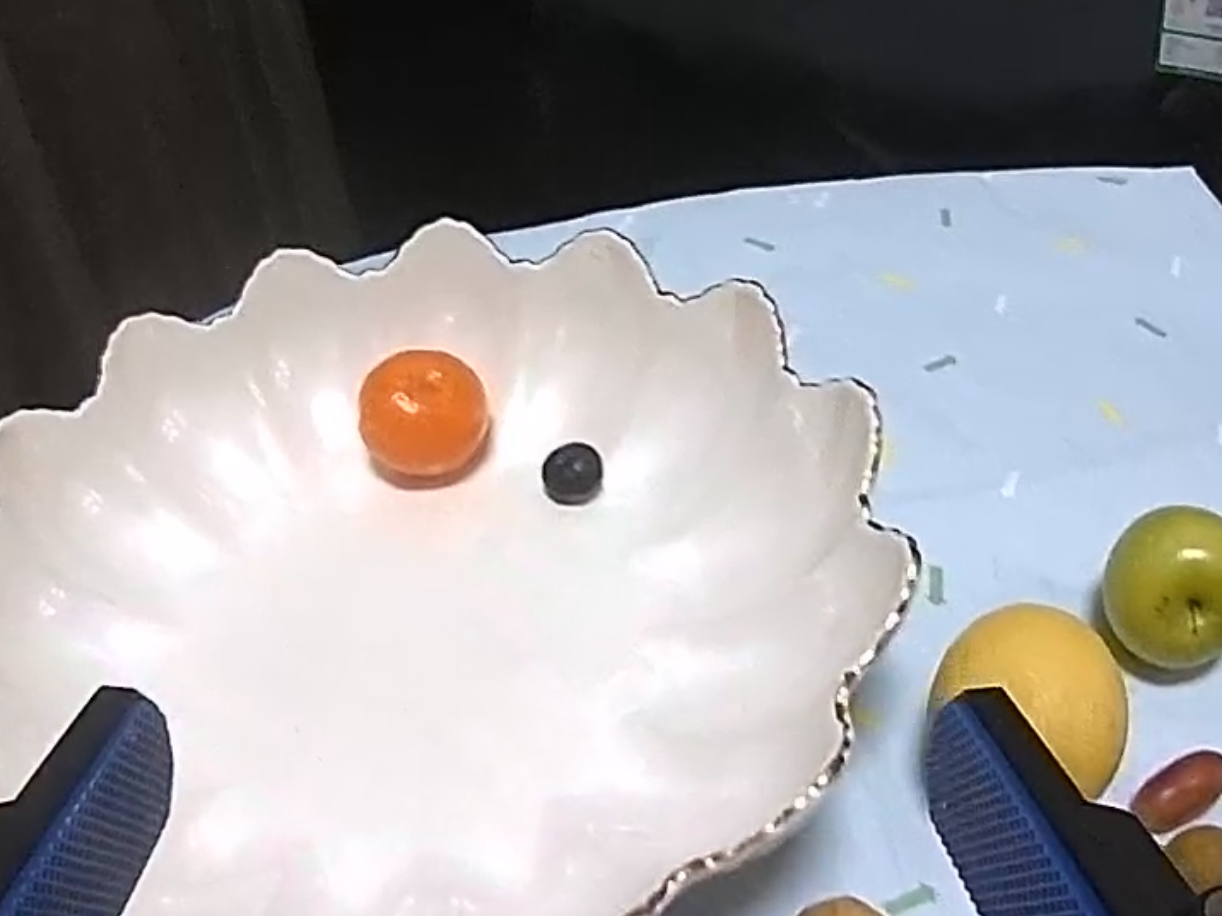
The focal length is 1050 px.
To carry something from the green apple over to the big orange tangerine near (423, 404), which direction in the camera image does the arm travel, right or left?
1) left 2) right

1

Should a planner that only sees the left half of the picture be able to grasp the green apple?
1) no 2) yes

1

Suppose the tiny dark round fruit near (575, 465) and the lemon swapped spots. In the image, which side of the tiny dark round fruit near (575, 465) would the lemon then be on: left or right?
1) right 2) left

2

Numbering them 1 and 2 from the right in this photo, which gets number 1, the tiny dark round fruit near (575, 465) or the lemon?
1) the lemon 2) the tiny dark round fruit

1

